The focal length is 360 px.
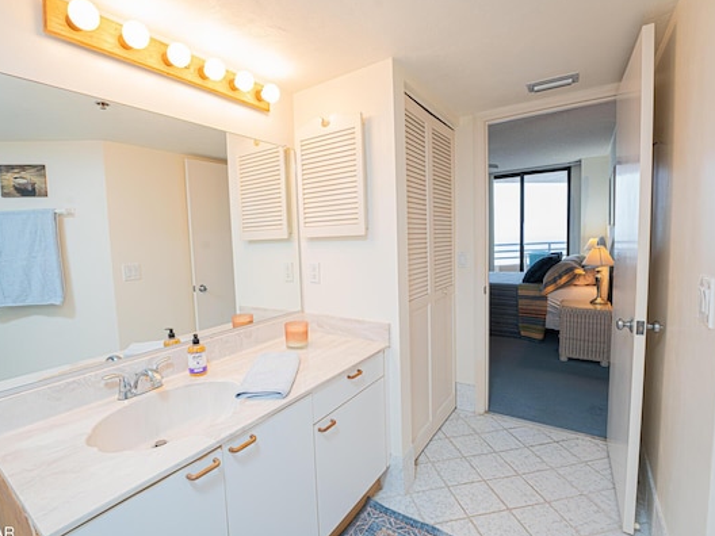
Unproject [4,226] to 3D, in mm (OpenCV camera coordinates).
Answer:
(-1068, -124, 1048)

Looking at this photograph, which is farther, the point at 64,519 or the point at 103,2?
the point at 103,2

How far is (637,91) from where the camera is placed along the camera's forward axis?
1.52 m

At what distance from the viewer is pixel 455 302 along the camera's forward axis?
2.71 meters

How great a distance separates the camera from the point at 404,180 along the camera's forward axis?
182 cm

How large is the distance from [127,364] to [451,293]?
6.58 feet

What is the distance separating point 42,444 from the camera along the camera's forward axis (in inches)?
37.6

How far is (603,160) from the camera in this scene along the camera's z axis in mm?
6135

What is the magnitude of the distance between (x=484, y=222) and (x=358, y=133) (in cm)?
127

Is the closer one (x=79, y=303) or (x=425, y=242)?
(x=79, y=303)

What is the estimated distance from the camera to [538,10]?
1.40 m

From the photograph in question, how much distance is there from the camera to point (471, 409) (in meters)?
2.73

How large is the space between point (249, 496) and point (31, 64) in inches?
58.4

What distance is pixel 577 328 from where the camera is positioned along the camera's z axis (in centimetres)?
352

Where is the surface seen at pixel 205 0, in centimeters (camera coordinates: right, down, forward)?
(-52, -92, 123)

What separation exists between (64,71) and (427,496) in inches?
91.7

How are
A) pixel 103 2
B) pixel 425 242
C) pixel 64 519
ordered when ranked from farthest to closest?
pixel 425 242 → pixel 103 2 → pixel 64 519

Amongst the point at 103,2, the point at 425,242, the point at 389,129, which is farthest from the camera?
the point at 425,242

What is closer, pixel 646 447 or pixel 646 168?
pixel 646 168

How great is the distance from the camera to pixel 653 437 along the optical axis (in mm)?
1726

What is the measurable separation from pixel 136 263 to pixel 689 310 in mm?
1952

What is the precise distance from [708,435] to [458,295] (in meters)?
1.78

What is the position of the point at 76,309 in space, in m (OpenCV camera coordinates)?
(-1.00, 0.15, 1.25)
